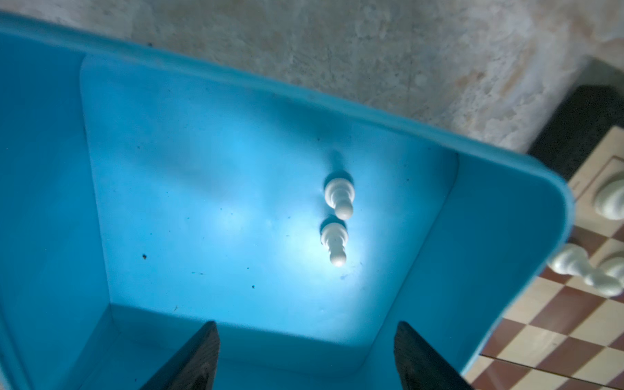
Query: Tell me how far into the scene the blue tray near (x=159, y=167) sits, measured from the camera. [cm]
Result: 11.7 centimeters or so.
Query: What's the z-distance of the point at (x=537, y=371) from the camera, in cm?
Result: The depth is 16.2 centimeters.
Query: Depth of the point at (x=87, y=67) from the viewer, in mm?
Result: 99 millimeters, roughly.
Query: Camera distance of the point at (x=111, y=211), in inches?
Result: It's about 4.9 inches away.
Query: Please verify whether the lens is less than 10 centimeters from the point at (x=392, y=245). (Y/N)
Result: N
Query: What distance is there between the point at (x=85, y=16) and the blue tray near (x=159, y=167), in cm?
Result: It's about 6.2 centimeters.
